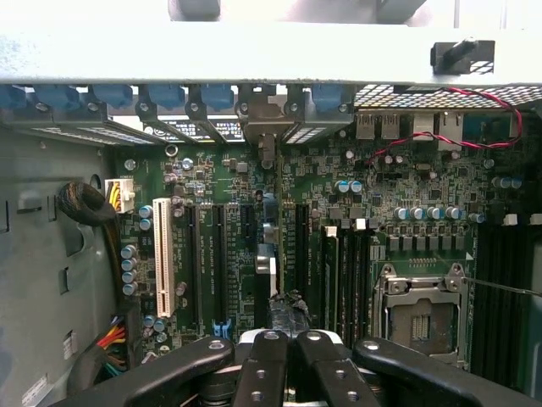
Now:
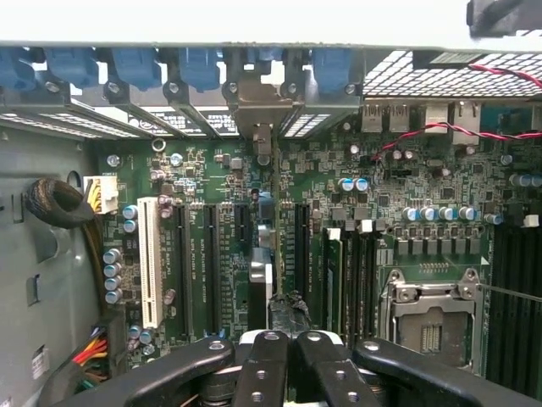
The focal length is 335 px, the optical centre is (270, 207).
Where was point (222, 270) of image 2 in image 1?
[229, 264]
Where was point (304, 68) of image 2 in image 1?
[304, 90]
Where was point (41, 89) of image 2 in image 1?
[84, 108]
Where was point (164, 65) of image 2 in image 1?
[186, 88]
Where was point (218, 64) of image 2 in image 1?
[232, 87]
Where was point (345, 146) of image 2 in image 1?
[341, 151]
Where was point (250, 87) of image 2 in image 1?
[258, 107]
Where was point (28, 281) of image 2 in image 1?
[59, 273]
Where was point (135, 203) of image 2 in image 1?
[150, 203]
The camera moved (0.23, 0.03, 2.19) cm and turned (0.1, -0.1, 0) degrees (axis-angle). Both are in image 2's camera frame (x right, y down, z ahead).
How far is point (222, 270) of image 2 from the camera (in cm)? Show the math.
Same point in image 1: (229, 264)
Lens distortion: small
With the camera's turn undone = (229, 264) rotated by (-0.1, 0.1, 0) degrees = (230, 265)
Parallax in x = 230 − 222 = 8 px, too small to triangulate
Estimated depth ≈ 23.2 cm
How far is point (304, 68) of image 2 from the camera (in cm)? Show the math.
Same point in image 1: (304, 90)
Lens distortion: small
With the camera's turn undone = (304, 90) rotated by (-0.1, 0.1, 0) degrees = (305, 91)
Parallax in y = 91 − 68 = 23 px
Pixels from centre = 91 − 207 = -116 px
Depth = (focal length × move down − pixels from centre × move ahead) / parallax = (335 × 0.03 − (-116) × 2.19) / 23 = (10.05 − (-254.04)) / 23 = 264.09 / 23 = 11.5 cm
